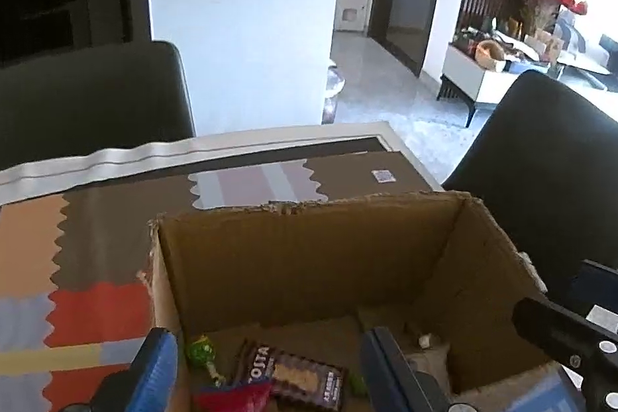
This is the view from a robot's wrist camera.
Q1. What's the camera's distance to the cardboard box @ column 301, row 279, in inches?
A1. Its depth is about 12.3 inches.

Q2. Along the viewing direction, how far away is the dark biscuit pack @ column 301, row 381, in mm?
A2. That's 306 millimetres.

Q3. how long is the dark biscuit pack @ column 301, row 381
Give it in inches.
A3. Roughly 3.5 inches.

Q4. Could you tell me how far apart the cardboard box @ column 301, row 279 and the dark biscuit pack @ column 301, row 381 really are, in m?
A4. About 0.081 metres apart.

